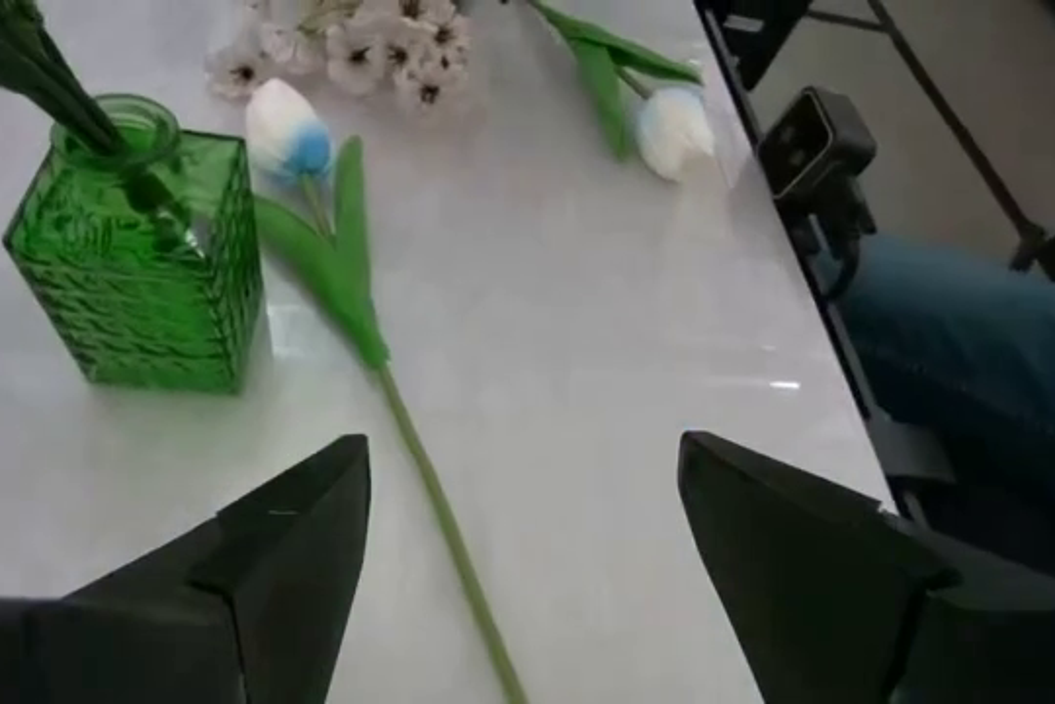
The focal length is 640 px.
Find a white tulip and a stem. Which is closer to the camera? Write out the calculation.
White tulip: at (673, 126), depth ≈ 32.4 cm
Stem: at (407, 421), depth ≈ 23.4 cm
Compare the depths: 23.4 < 32.4
Closer to the camera: stem
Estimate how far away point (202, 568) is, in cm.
6.2
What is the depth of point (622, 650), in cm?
20.8
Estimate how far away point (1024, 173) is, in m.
2.256
